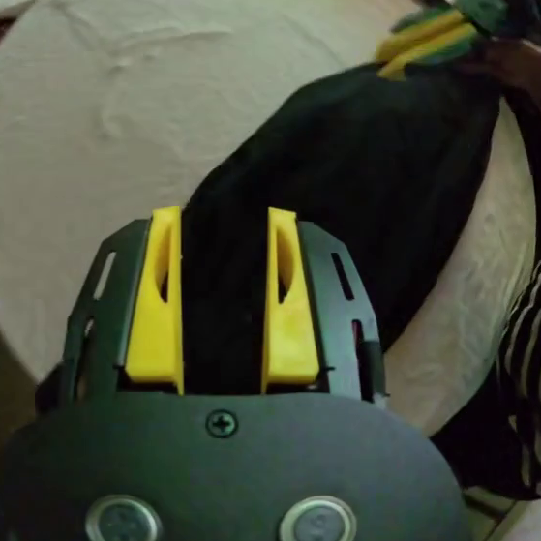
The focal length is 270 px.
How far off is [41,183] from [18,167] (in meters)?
0.05

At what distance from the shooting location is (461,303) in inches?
14.42

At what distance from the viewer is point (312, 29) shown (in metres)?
0.34

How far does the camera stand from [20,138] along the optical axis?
21.7 centimetres

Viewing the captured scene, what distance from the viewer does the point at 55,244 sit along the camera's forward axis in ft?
0.76

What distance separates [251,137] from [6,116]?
1.133 feet

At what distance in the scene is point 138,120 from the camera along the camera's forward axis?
261 mm

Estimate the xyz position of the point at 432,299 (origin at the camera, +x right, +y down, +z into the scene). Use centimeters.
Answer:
(22.4, 4.8, 35.1)

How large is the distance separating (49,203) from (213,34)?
0.33m

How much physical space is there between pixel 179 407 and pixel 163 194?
0.841ft

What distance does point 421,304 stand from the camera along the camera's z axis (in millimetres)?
337

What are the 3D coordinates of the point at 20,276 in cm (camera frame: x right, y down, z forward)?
(-26.6, 2.1, 21.7)

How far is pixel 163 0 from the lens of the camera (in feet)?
0.91

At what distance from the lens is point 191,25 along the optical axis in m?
0.29

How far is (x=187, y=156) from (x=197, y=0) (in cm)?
31.9

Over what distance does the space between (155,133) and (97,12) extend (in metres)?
0.29

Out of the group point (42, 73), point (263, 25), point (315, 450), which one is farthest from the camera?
point (263, 25)

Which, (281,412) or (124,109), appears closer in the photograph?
(281,412)

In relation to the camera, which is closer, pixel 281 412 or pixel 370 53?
pixel 281 412

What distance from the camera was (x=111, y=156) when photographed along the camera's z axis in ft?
0.82

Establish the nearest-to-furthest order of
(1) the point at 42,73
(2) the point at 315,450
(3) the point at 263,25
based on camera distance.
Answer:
(2) the point at 315,450
(1) the point at 42,73
(3) the point at 263,25

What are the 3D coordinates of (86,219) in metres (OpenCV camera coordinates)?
(-0.193, -0.048, 0.241)
